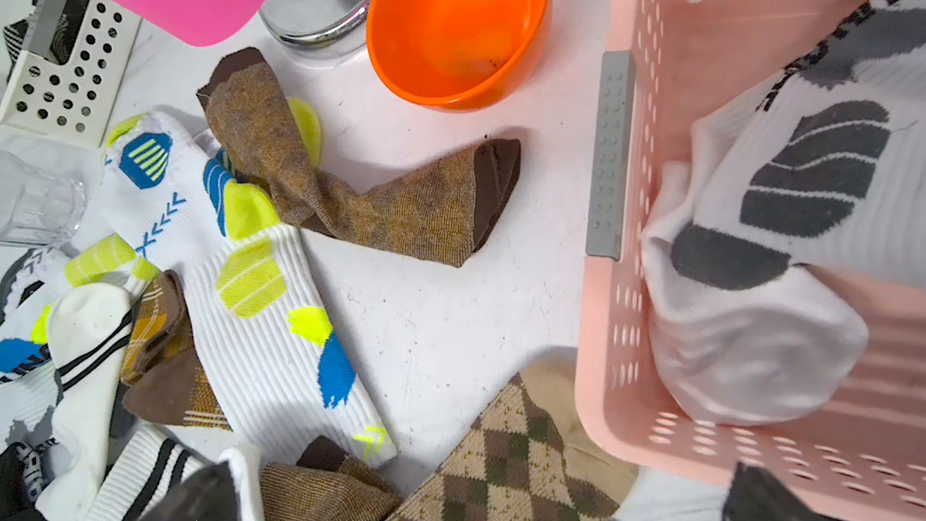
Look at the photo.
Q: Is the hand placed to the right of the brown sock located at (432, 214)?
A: Yep
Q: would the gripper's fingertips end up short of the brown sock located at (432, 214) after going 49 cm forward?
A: Nope
